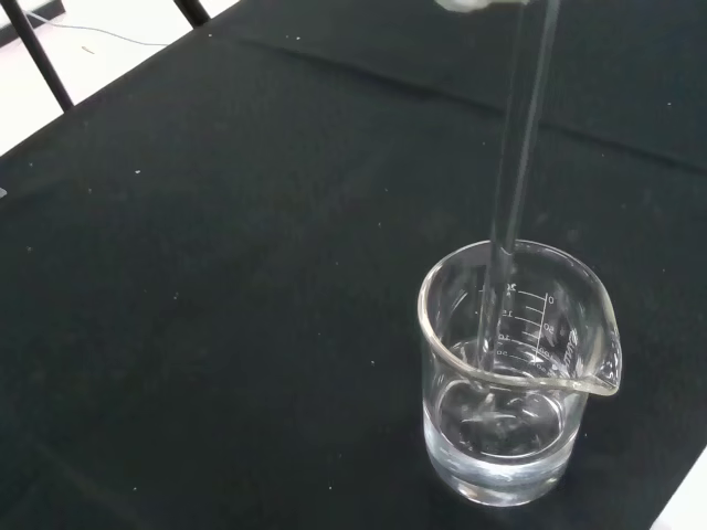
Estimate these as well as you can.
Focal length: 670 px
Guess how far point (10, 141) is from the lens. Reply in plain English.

Point (10, 141) is at a depth of 175.2 centimetres.

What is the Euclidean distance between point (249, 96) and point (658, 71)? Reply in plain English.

A string stretched from point (249, 96) to point (658, 71) would measure 30.8 centimetres.

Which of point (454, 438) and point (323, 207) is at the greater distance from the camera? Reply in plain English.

In this photo, of point (454, 438) and point (323, 207), the more distant one is point (323, 207).

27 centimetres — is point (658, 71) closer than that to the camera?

No

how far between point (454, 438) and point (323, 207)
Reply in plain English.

The 3D distance between point (454, 438) and point (323, 207) comes to 20.1 centimetres.

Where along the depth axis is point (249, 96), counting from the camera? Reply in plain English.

From the viewpoint of this photo, point (249, 96) is 52.4 centimetres away.

